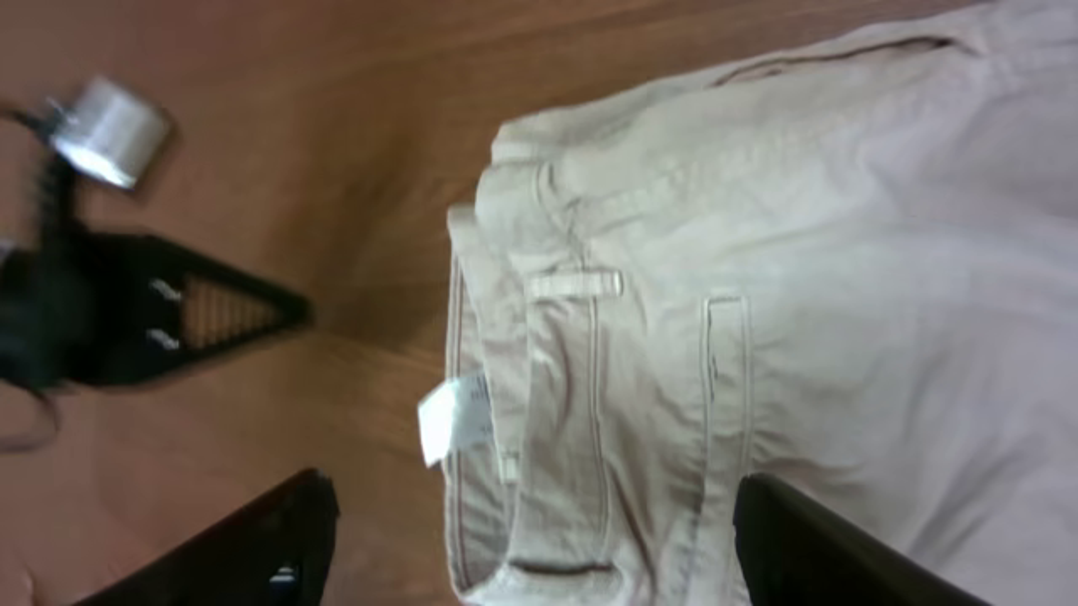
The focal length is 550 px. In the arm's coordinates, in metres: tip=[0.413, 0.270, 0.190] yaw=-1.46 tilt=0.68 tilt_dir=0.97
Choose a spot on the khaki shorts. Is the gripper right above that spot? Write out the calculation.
Khaki shorts: at (765, 238)
Going straight down, the gripper lands at: (745, 377)
Gap right in the picture: about 0.008 m
Gap up in the picture: about 0.063 m
Picture right, in the arm's axes = (cos(yaw), sin(yaw)) = (cos(-1.46), sin(-1.46)) = (0.111, -0.994)
Picture up, in the arm's axes = (-sin(yaw), cos(yaw)) = (0.994, 0.111)
Move = gap right * picture right + gap up * picture up = 0.008 * (0.111, -0.994) + 0.063 * (0.994, 0.111) = (0.064, -0.001) m
New position = tip + move = (0.413, 0.270) + (0.064, -0.001) = (0.477, 0.269) m
Distance to move = sqrt(0.064^2 + (-0.001)^2) = 0.064 m
Lined up (within 0.02 m)? 0.064 >= 0.02, so no
